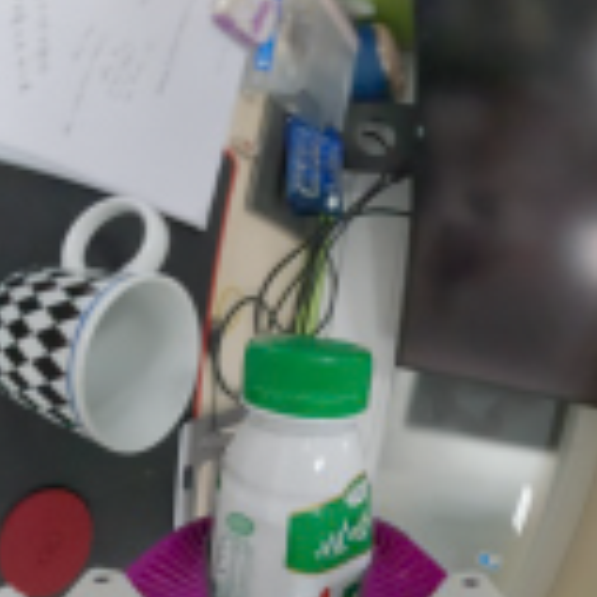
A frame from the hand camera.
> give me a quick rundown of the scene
It's a cluttered desk seen sideways, with a checkered mug, a white bottle with a green cap in front of the purple gripper fingers, and a red disc on a dark surface. Papers with handwriting, a bundle of cables and a small blue packet sit further back. A large dark screen-like panel fills the upper right.
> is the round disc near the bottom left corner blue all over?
No, the disc is red.
> how far between the dark monitor-like panel at x=533, y=204 and the white plastic bottle at x=298, y=533
Give it in mm.
Estimated: 446mm.
> Which object lies further away from the lens, the white mug at x=86, y=331 or the dark monitor-like panel at x=533, y=204?
The dark monitor-like panel, by depth.
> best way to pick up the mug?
Grip it by the handle.
> What's the distance from my viewpoint to the point at x=148, y=91 (mm)?
Its depth is about 238mm.
